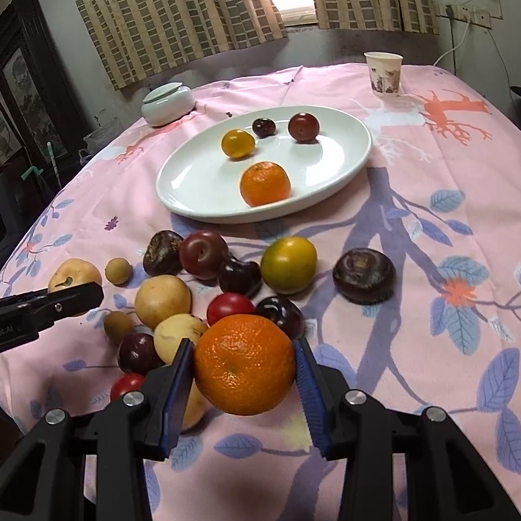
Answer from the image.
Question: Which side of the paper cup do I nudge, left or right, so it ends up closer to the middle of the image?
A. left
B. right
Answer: B

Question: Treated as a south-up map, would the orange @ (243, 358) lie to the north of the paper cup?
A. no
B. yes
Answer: B

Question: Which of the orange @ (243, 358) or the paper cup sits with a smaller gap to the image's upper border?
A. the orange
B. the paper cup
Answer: B

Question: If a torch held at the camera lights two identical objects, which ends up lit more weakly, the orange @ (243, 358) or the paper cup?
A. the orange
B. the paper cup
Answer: B

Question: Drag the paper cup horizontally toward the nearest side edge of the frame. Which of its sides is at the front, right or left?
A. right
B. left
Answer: A

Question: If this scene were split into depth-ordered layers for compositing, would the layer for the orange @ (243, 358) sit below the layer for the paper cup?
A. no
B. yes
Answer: A

